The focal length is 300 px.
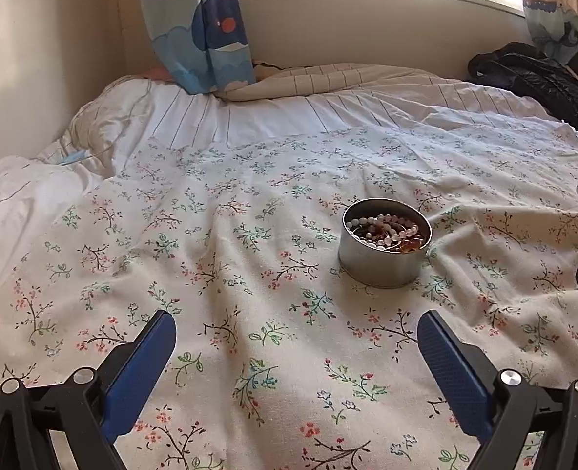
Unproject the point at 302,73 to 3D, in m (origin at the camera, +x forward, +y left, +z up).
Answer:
(0.959, -0.048, 0.573)

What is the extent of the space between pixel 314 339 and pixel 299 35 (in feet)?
3.69

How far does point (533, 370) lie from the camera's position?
160 mm

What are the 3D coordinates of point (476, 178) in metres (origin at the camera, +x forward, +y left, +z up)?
(0.412, -0.303, 0.090)

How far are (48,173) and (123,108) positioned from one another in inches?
13.07

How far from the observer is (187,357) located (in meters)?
0.23

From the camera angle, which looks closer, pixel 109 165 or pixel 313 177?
pixel 313 177

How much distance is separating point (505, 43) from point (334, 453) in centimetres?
157.7

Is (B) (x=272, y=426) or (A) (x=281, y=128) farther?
(A) (x=281, y=128)

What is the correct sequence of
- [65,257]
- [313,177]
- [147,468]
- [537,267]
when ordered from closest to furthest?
[147,468], [537,267], [65,257], [313,177]

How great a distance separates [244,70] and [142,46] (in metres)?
0.52

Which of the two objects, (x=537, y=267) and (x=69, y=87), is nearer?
(x=537, y=267)

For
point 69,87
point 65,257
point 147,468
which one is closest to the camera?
point 147,468

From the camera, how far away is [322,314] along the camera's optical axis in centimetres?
26.4

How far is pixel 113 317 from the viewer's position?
250mm

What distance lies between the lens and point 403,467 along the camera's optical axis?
12.8 centimetres

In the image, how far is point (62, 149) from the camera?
61.3 centimetres

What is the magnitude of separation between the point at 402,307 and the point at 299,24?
1.11 meters

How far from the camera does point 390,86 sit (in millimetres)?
825

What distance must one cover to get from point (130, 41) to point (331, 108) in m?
0.95

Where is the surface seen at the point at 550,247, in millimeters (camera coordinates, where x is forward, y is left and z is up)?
(274, -332, -18)

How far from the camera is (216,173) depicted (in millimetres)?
533

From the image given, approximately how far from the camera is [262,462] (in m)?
0.15
